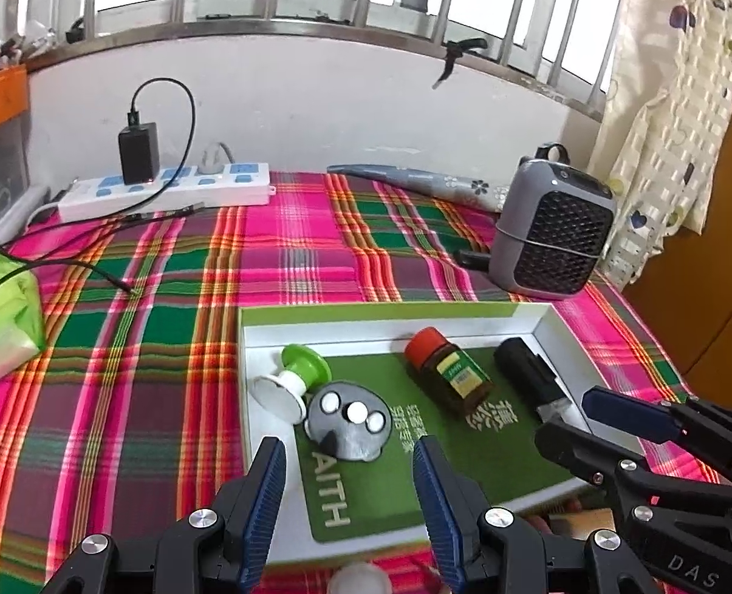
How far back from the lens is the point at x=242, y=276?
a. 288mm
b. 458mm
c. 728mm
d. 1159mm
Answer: a
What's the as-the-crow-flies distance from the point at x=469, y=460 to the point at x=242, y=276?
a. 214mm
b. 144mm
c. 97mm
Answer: a
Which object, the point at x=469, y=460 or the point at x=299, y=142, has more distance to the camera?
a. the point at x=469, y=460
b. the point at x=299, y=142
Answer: b
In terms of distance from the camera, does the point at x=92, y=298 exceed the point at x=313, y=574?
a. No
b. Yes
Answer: b
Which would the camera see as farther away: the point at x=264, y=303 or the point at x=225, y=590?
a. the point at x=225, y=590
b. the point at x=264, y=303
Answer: b
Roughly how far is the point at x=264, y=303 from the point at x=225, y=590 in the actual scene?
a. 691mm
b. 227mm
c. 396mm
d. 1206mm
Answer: b
